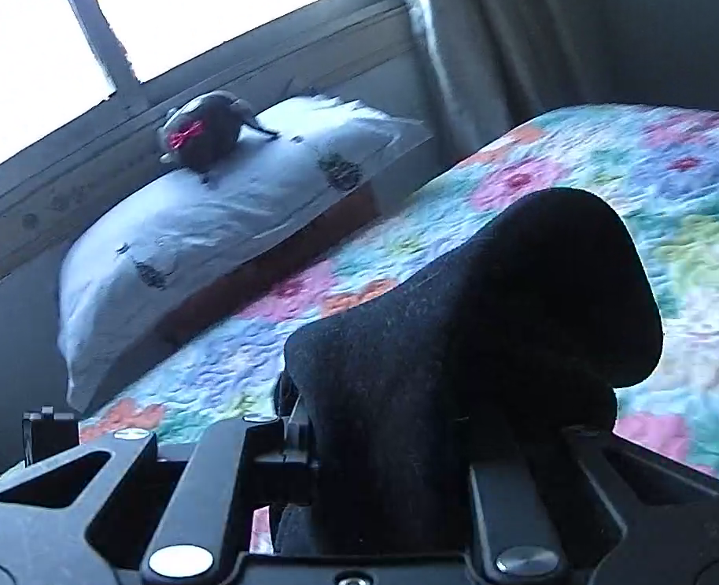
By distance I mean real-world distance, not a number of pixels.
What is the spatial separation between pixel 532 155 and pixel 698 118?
28.9cm

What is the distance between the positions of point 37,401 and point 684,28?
166.5 cm

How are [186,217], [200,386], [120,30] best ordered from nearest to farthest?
[200,386] → [186,217] → [120,30]

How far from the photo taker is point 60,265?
3.402ft

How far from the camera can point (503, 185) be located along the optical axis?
860mm

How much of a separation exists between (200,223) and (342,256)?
8.64 inches

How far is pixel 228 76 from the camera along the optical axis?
1.144m

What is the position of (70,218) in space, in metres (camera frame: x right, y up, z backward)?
(-0.561, 0.138, -1.035)

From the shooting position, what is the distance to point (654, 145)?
766 millimetres

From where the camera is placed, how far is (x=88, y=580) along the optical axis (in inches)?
2.07

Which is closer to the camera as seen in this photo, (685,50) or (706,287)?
(706,287)

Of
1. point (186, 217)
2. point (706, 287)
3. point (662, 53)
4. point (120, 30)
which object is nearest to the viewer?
point (706, 287)

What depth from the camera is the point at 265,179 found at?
0.893m

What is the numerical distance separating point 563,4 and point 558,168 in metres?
0.630

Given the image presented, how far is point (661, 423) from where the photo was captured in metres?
0.414

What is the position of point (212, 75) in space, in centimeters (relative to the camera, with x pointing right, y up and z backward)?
(-30.6, 44.8, -113.8)

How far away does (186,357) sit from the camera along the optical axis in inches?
31.12

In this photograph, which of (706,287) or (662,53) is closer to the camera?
(706,287)

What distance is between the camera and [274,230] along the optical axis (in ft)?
2.879

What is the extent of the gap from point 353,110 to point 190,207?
1.087ft

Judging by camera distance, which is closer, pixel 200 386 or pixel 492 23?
pixel 200 386

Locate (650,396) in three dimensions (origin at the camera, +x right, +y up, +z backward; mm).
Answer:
(242, -89, -442)

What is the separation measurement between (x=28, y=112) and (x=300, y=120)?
565 mm
